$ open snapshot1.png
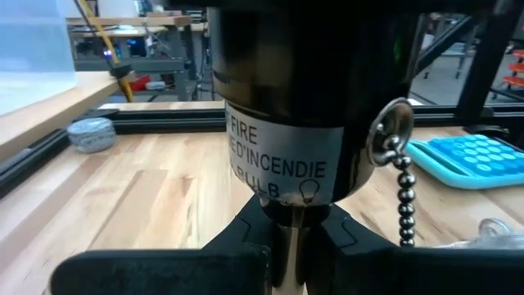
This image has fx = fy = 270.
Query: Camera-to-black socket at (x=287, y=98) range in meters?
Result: 0.055 meters.
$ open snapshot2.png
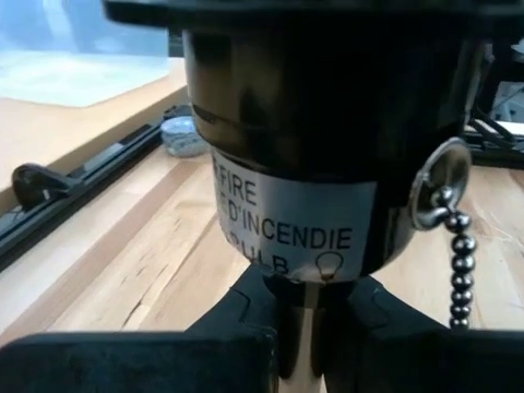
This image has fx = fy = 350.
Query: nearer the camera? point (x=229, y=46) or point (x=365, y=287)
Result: Point (x=229, y=46).
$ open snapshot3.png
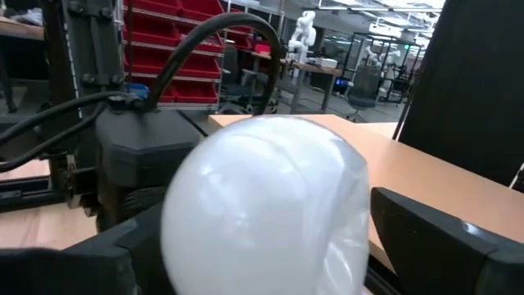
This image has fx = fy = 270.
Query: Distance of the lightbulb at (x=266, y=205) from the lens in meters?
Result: 0.067 meters.
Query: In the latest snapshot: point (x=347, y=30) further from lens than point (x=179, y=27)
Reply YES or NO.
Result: YES.
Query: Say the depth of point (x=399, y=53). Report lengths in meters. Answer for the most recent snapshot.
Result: 5.049 meters.
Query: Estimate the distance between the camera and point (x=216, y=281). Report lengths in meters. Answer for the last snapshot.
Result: 0.066 meters.
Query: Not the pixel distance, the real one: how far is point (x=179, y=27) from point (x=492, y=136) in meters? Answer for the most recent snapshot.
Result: 2.938 meters.
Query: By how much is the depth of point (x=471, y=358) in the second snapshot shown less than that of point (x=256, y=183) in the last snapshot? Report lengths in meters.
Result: 0.033 meters.
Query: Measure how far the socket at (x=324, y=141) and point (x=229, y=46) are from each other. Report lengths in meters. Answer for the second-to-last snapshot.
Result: 0.019 meters.
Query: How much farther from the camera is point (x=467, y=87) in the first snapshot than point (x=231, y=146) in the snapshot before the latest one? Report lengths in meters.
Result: 0.383 meters.
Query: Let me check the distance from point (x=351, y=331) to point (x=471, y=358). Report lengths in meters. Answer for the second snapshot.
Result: 0.032 meters.
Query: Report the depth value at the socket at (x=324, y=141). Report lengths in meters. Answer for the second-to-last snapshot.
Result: 0.051 meters.
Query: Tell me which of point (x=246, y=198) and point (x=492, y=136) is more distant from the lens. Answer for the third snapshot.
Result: Point (x=492, y=136).
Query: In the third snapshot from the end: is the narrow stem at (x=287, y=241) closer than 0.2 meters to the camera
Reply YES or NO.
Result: YES.
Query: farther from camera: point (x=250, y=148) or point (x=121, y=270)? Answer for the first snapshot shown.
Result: Point (x=250, y=148).
